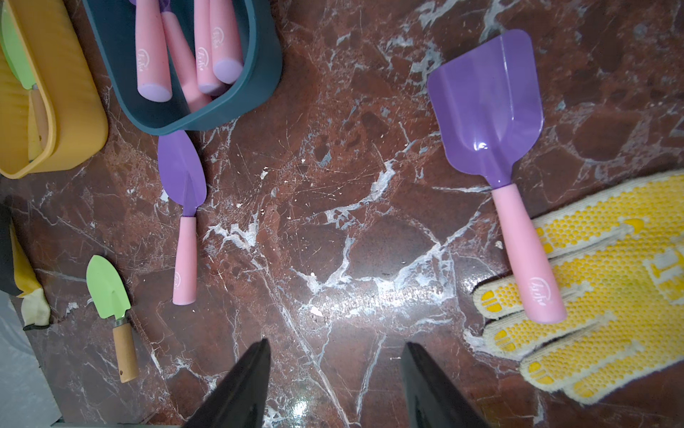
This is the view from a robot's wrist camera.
Does the yellow glove at [611, 277] lie on the left-hand or right-hand side of the gripper?
A: left B: right
Answer: B
Identify whether the purple shovel at [487, 108] is left or right of the gripper in the image.
A: left B: right
Answer: B
Report the purple shovel at [487, 108]'s offset above or below the gripper's aim line in the tool frame.
A: 74 millimeters up B: 74 millimeters down
Answer: A
In the direction the gripper is pointing, how far off is the yellow glove at [611, 277]?
A: 142 millimeters B: 50 millimeters C: 29 millimeters D: 84 millimeters
Answer: D
If the hand keeps moving straight where it points, how far until the fingertips are level with the purple shovel at [487, 108]?
A: 641 millimeters B: 142 millimeters C: 1361 millimeters D: 302 millimeters
Answer: B
